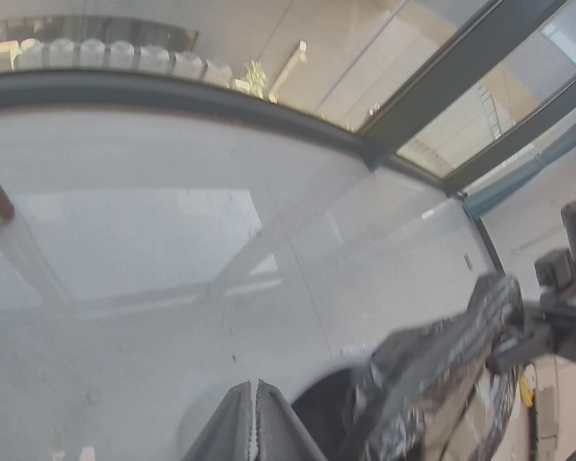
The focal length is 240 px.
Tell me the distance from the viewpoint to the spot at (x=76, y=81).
40.0 cm
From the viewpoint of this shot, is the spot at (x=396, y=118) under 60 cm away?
no
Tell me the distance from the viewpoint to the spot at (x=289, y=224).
64.3 cm
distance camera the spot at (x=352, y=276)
69.3 cm
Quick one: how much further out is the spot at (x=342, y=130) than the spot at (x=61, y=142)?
67.4 cm
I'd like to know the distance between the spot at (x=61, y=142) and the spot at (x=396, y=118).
115.4 cm
